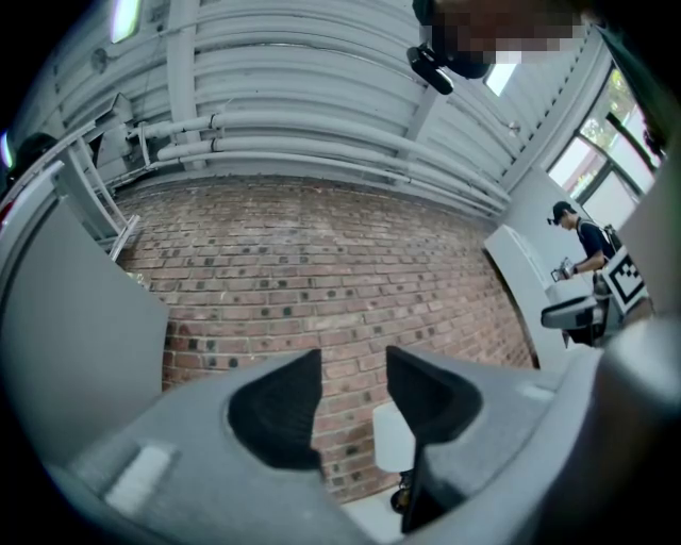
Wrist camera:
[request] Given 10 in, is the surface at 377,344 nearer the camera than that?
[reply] No
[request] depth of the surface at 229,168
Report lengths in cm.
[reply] 97.0 cm from the camera.
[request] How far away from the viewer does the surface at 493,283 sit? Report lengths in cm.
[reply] 105.9 cm, roughly.
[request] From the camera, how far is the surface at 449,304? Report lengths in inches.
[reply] Looks like 31.6 in.
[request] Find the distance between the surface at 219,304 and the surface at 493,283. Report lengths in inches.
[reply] Straight line: 69.8 in.
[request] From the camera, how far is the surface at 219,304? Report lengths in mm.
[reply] 509 mm, roughly.
